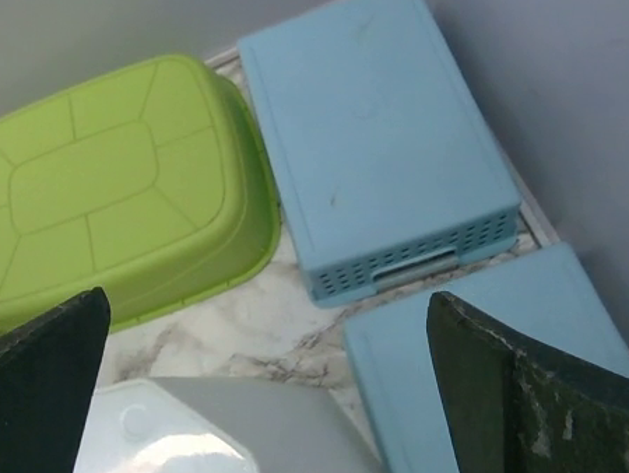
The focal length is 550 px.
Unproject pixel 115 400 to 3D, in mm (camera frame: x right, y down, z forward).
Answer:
(-91, 75, 246)

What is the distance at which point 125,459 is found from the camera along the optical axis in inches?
9.31

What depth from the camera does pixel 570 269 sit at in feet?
1.456

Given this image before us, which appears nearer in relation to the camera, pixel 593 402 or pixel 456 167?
pixel 593 402

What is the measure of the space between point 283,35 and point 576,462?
0.543 m

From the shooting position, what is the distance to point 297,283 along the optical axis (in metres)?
0.557

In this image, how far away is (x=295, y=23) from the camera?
56.2cm

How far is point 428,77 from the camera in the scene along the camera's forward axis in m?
0.517

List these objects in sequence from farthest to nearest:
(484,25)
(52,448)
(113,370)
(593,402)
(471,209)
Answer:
(113,370)
(484,25)
(471,209)
(52,448)
(593,402)

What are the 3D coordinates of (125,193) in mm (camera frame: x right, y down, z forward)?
(-188, -42, 533)

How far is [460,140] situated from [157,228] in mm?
290

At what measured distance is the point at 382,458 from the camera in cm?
41.6

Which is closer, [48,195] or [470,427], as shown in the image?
[470,427]

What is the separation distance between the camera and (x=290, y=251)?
57.1 centimetres

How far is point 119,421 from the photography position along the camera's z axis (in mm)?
243

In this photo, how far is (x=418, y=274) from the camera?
520 millimetres

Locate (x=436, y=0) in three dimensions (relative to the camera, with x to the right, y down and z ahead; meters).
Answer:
(0.134, -0.258, 0.603)

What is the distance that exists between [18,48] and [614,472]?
0.626 meters

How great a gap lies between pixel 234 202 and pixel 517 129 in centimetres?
28.0

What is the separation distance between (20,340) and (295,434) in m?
0.184

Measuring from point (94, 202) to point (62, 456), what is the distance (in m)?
0.455

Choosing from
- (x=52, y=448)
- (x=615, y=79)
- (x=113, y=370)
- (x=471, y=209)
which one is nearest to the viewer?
(x=52, y=448)

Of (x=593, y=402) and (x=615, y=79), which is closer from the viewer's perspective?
(x=593, y=402)
